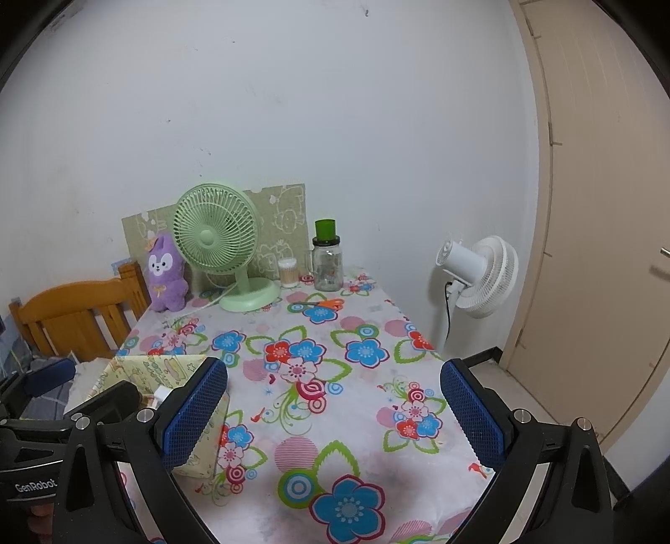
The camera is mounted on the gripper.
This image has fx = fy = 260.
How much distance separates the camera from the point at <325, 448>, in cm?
29.2
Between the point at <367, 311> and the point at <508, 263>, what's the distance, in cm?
46.9
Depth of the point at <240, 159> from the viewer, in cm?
62.9
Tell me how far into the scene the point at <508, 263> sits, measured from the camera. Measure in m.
0.647
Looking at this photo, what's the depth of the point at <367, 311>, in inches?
23.6
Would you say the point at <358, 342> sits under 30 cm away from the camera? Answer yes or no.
no
